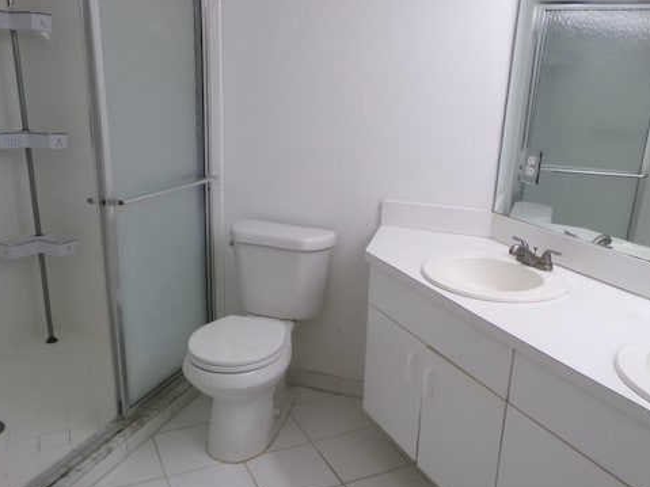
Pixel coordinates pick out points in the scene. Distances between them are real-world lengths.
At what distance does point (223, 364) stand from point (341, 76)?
119cm

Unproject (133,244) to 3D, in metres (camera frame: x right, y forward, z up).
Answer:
(-0.73, 1.97, 0.00)

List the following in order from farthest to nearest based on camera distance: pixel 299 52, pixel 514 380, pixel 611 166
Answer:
pixel 299 52 > pixel 611 166 > pixel 514 380

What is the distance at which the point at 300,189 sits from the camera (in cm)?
220

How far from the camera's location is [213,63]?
215cm

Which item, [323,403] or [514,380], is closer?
[514,380]

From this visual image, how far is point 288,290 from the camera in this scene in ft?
6.91

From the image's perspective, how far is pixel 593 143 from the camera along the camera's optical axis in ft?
5.88

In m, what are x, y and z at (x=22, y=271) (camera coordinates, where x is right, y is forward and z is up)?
(-1.45, 2.47, -0.14)

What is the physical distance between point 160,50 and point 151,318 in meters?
1.07

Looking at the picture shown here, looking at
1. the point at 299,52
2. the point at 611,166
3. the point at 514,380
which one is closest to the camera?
the point at 514,380

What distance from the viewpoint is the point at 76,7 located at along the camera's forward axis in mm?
1827

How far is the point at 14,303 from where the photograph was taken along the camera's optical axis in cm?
245

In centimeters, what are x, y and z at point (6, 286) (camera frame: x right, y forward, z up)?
(-148, 240, -20)

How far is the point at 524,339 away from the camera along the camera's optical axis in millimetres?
1187

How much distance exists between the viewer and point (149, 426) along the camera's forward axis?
2039 millimetres

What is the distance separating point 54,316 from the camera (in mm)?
2572

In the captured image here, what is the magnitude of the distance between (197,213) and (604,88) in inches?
67.5

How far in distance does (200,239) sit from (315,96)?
0.85 m

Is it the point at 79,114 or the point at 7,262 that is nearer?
the point at 79,114

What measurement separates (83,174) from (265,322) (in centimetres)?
98

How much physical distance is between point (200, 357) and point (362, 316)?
783 millimetres

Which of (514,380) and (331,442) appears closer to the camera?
(514,380)
